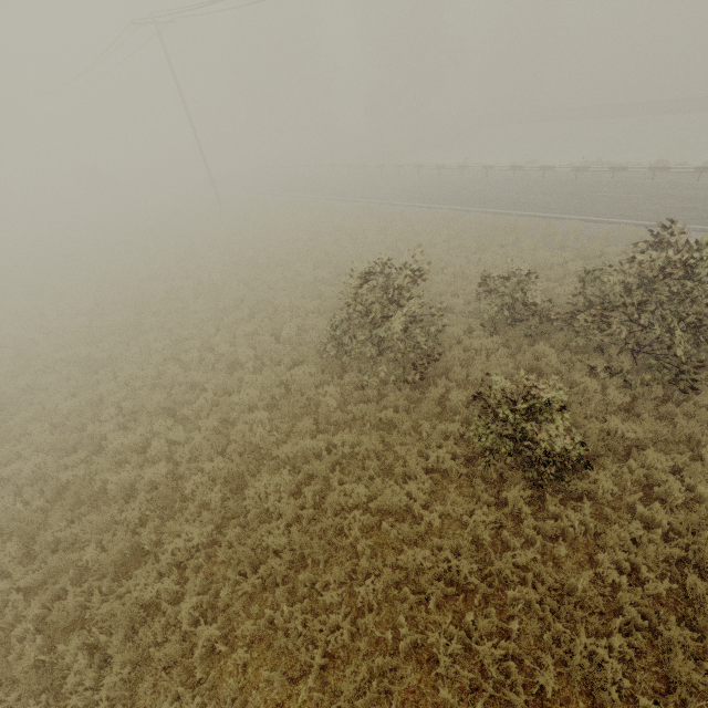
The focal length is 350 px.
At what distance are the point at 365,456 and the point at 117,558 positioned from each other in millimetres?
5197

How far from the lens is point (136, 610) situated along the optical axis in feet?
20.1

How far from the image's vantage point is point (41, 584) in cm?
700

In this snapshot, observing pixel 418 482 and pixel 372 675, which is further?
pixel 418 482

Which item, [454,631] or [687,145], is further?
[687,145]

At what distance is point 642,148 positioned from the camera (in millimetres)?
29766

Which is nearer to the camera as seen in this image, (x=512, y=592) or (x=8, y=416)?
(x=512, y=592)

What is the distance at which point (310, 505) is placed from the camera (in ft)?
24.2

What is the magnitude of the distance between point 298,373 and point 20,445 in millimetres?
8167

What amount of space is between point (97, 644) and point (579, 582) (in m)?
7.99

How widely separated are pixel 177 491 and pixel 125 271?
17615 millimetres

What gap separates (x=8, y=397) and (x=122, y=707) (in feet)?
35.4

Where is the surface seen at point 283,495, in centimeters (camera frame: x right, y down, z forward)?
(-149, 298, 748)

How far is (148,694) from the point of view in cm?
543

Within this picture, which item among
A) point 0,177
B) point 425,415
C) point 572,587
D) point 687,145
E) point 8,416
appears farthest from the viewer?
point 0,177

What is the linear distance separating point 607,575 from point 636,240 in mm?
13862

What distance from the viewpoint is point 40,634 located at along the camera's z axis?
6.30m

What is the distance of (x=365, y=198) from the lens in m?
26.0

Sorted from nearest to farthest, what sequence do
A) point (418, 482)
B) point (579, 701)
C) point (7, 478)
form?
point (579, 701), point (418, 482), point (7, 478)

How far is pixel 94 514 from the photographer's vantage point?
24.1ft

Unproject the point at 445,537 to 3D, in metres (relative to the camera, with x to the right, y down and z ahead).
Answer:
(1.72, 3.45, 6.68)
